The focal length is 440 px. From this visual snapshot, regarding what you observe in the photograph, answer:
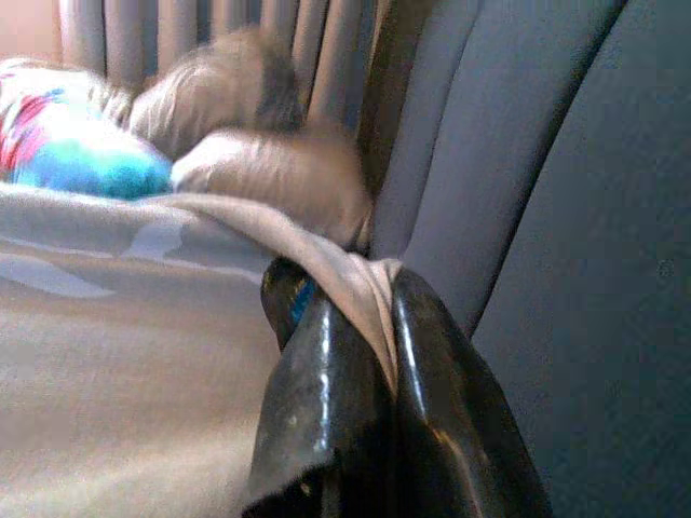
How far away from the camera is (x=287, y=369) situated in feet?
0.206

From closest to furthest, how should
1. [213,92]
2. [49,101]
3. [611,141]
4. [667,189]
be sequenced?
[667,189] → [611,141] → [49,101] → [213,92]

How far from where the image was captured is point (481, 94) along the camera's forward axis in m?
0.412

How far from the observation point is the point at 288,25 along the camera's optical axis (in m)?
1.203

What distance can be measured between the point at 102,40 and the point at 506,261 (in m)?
1.342

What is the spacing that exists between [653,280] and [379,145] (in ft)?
2.020

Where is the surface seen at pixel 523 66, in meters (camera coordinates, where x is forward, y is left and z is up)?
(0.341, -0.142, 0.148)

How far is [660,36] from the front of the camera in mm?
223

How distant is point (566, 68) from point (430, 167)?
0.262 metres

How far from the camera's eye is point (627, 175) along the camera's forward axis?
0.732ft

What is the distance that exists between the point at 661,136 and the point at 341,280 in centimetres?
21.5

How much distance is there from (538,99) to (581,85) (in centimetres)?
4.4

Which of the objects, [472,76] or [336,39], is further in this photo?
[336,39]

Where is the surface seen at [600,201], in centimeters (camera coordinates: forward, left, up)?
(23.7, -14.2, 2.8)

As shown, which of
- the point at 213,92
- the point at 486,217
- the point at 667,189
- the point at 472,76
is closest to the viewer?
the point at 667,189

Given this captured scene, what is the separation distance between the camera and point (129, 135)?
3.143 feet

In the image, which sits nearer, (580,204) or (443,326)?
(443,326)

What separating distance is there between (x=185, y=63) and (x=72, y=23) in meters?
0.563

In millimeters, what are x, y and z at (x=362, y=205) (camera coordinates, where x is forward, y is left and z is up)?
(819, -33, 89)

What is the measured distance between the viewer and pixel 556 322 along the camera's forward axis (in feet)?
0.823

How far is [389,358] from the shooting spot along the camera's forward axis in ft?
0.219

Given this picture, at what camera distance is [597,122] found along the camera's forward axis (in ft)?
0.824

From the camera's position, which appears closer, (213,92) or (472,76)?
(472,76)
